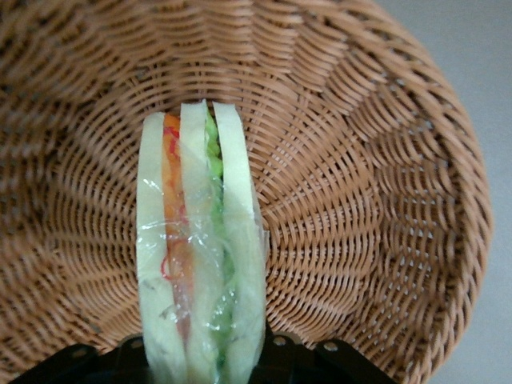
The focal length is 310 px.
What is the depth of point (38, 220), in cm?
18.7
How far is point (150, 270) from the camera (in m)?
0.11
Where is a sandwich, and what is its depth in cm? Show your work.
Position in the image: (200, 240)
Edges: (136, 242), (266, 242)
Size in the image = 266 - 136 = 130 px
Real size ~ 4.9 cm
Depth = focal length * real size / size in the image = 310 * 4.9 / 130 = 11.7 cm
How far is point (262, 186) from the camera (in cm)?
19.0
